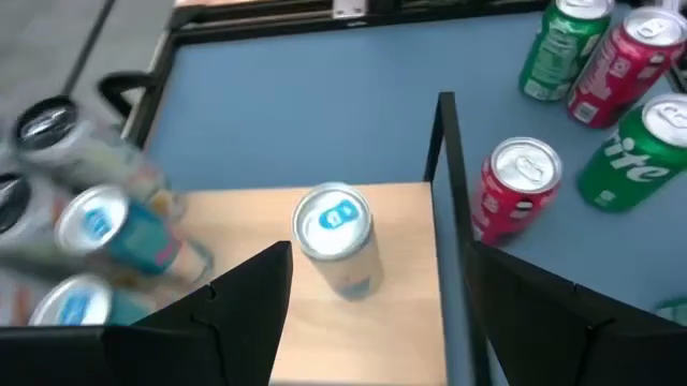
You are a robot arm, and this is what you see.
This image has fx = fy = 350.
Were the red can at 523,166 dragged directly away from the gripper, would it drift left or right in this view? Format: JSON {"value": "right"}
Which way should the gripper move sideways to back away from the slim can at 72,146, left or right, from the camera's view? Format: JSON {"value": "right"}
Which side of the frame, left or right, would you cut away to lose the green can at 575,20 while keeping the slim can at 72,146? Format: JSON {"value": "right"}
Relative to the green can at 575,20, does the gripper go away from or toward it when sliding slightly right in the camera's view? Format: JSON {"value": "toward"}
